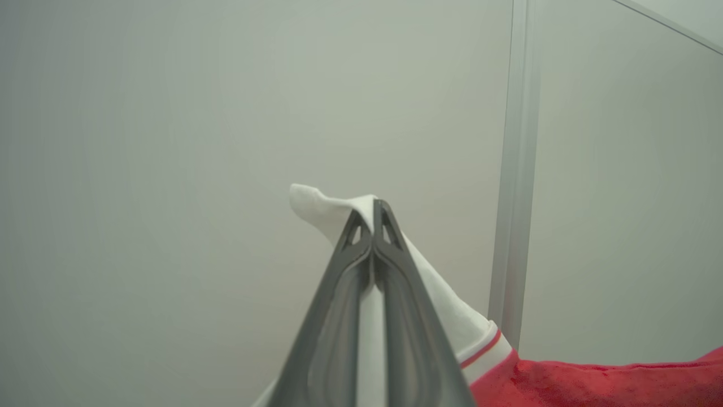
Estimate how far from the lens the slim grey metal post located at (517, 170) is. 43.1 centimeters.
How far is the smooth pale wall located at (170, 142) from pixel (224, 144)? 6.0 centimeters.
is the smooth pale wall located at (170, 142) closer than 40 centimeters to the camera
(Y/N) Y.
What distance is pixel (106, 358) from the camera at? 29.6 centimeters.
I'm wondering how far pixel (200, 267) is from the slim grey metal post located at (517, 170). 46.6 centimeters.
